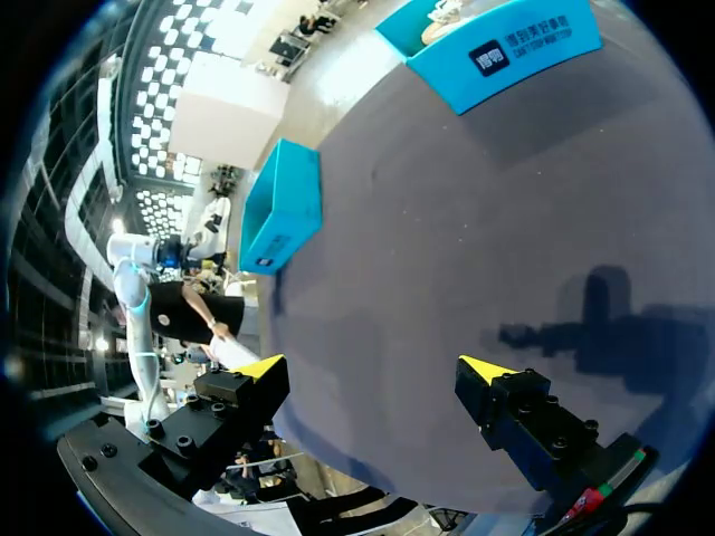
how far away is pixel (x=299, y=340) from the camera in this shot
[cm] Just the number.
62.2
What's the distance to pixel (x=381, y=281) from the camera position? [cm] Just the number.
41.3
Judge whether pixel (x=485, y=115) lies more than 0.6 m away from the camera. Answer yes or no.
No.
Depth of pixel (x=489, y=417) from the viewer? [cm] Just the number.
7.2
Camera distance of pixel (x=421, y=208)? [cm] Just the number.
36.4
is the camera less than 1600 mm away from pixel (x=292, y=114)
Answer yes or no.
No.
